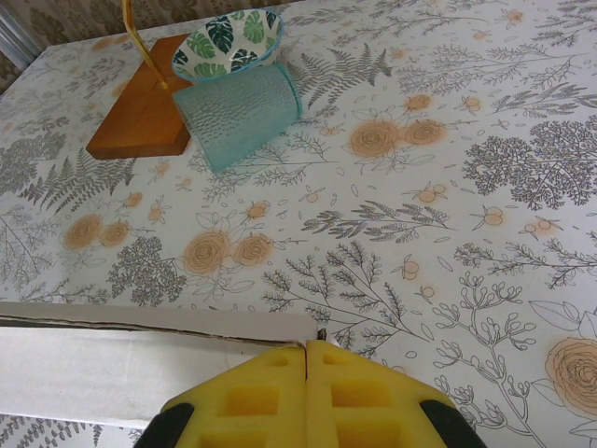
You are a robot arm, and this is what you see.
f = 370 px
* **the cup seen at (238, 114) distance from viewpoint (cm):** 30.0
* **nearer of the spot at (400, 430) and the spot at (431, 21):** spot at (400, 430)
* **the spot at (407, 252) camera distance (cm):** 25.2
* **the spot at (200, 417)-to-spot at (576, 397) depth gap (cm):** 12.4
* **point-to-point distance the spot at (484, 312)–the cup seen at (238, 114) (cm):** 23.1
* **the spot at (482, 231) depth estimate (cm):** 24.6
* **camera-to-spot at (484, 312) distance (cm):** 21.8
